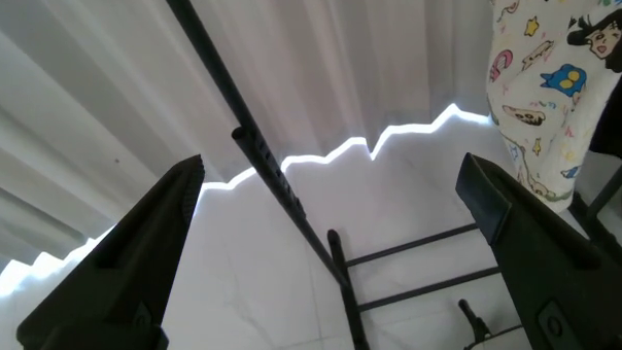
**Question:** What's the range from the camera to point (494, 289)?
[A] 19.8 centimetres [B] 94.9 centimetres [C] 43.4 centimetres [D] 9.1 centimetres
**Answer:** B

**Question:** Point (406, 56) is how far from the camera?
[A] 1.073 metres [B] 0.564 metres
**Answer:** A

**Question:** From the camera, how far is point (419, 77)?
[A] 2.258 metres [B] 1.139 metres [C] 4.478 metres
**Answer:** B

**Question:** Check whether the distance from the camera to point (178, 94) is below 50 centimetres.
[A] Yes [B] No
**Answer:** B

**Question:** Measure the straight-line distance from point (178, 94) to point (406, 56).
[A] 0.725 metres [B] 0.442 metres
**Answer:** A

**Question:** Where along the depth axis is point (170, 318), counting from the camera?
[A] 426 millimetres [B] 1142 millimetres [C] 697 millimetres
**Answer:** B

